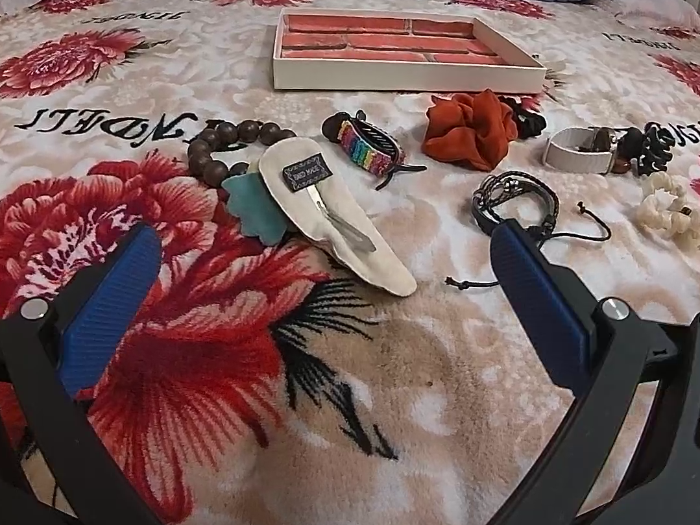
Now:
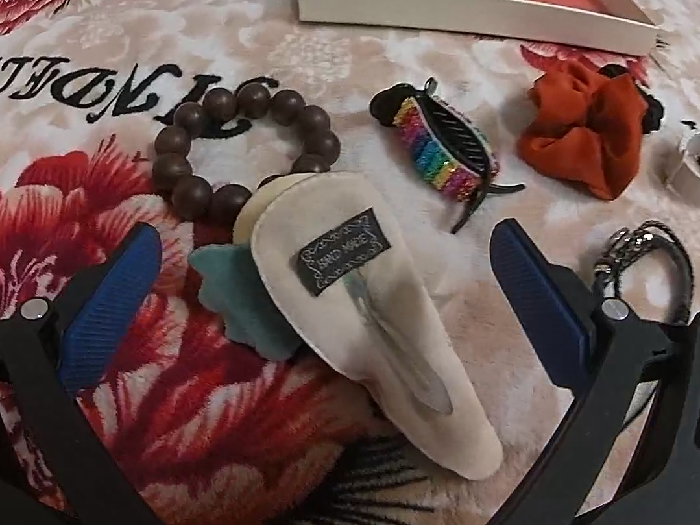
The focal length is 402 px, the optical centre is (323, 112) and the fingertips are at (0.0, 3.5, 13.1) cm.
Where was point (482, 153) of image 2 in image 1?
[393, 146]
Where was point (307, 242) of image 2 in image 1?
[287, 165]
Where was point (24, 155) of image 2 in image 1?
[90, 159]
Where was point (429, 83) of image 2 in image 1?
[359, 113]
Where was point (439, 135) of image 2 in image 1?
[364, 138]
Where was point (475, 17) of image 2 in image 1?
[399, 79]
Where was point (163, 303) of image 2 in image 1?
[200, 224]
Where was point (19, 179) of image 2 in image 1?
[89, 171]
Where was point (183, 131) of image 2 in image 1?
[206, 143]
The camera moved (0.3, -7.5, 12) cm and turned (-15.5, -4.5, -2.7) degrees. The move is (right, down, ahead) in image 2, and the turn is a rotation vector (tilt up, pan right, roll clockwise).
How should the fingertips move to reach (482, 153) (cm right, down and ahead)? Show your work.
In image 1: (393, 146)
Lens distortion: small
Corrected for the turn = (393, 146) rotated by (15.5, 4.5, 2.7) degrees = (428, 40)
Shift in y = 40 - 153 = -113 px
Pixels from centre = 40 - 112 = -72 px
Depth = (focal length * move down - pixels from centre * move ahead) / shift = (402 * (-7.5) - (-72) * 12) / (-113) = (-3015 - (-864)) / (-113) = -2151 / (-113) = 19.0 cm
Right of the camera ~ 8.0 cm
Down from the camera ~ 2.0 cm
From the fingertips = (right, down, depth) - fingertips = (8.0, 2.0, 19.0) - (0.0, 3.5, 13.1) = (8.0, -1.5, 5.9) cm
Between the fingers? no
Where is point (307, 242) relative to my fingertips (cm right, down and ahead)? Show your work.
In image 1: (287, 165)
Lens distortion: small
Corrected for the turn = (287, 165) rotated by (15.5, 4.5, 2.7) degrees = (319, 55)
Shift in y = 55 - 242 = -187 px
Pixels from centre = 55 - 112 = -57 px
Depth = (focal length * move down - pixels from centre * move ahead) / shift = (402 * (-7.5) - (-57) * 12) / (-187) = (-3015 - (-684)) / (-187) = -2331 / (-187) = 12.5 cm
Right of the camera ~ -0.5 cm
Down from the camera ~ 4.2 cm
From the fingertips = (right, down, depth) - fingertips = (-0.5, 4.2, 12.5) - (0.0, 3.5, 13.1) = (-0.5, 0.7, -0.6) cm
Between the fingers? yes
